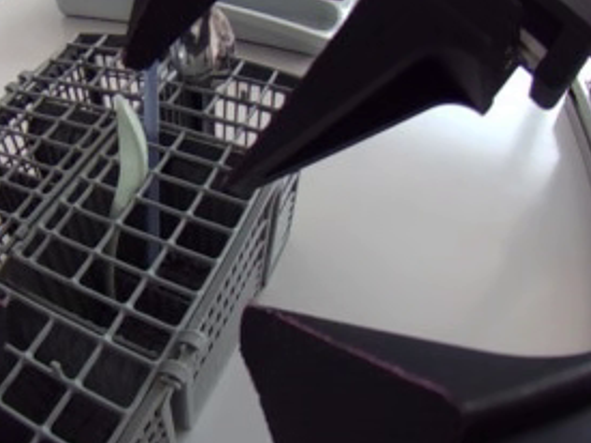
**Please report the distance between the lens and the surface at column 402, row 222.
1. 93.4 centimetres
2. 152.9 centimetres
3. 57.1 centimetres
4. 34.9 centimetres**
4

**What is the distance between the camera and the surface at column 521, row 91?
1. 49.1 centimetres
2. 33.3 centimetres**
1

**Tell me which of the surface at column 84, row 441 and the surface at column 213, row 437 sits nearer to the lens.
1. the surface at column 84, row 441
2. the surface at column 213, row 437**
1

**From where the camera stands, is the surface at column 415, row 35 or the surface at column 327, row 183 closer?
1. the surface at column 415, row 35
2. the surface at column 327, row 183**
1

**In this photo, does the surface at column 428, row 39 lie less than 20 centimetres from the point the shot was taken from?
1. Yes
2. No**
1

